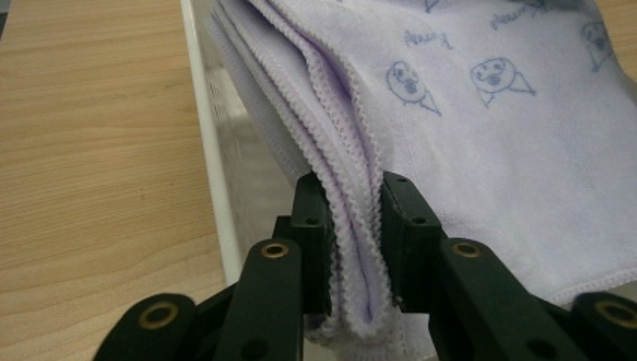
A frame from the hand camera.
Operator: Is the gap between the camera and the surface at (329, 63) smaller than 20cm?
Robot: yes
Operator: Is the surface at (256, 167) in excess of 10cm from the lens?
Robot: yes
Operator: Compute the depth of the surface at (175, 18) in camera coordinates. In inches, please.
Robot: approx. 11.9in
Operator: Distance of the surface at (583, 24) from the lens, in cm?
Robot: approx. 16.1cm
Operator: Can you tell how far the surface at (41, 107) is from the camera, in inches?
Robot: approx. 9.5in
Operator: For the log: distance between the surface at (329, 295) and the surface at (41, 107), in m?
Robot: approx. 0.274m
